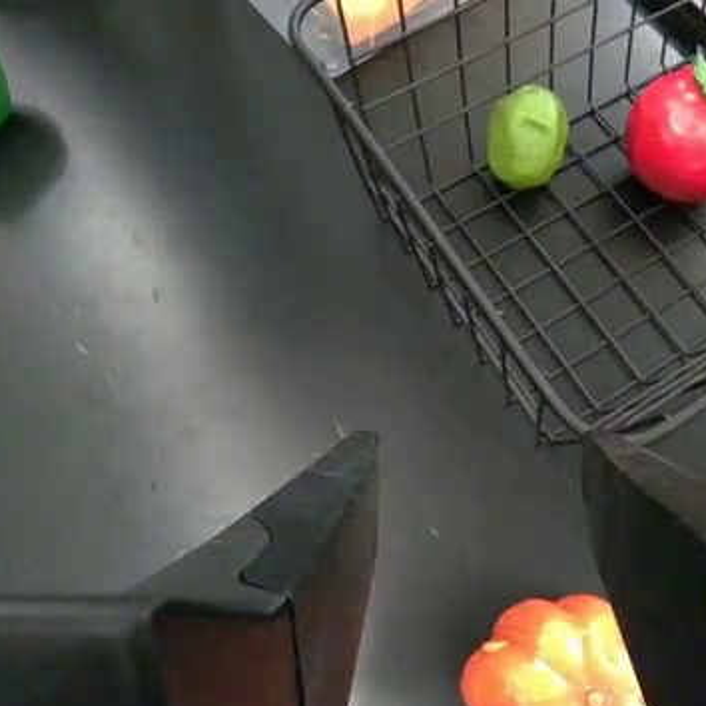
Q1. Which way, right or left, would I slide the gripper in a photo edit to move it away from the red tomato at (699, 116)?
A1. Left.

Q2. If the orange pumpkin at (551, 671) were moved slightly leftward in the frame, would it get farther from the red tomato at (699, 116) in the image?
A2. Yes.

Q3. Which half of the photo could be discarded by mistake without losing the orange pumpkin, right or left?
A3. Left.

